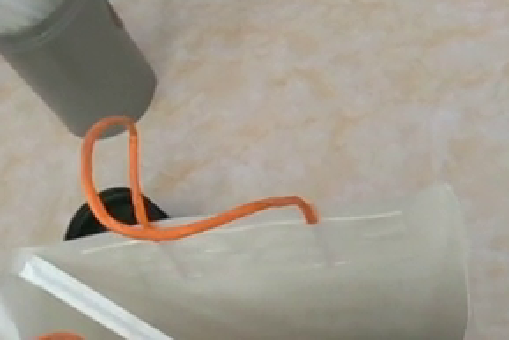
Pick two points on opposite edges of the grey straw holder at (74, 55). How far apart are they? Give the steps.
Actual span ≈ 10.1 cm
Opposite edges: (38, 96), (123, 27)
Span in pixels = √((123 - 38)² + (96 - 27)²) = 109 px
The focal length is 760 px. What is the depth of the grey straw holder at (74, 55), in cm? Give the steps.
Depth = focal length · actual span / span in pixels = 760 · 10.1 / 109 = 70.4 cm
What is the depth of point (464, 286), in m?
0.370
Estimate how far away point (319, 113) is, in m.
0.683
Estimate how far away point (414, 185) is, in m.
0.617
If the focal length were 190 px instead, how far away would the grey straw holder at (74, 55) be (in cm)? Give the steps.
Depth = focal length · actual span / span in pixels = 190 · 10.1 / 109 = 17.6 cm
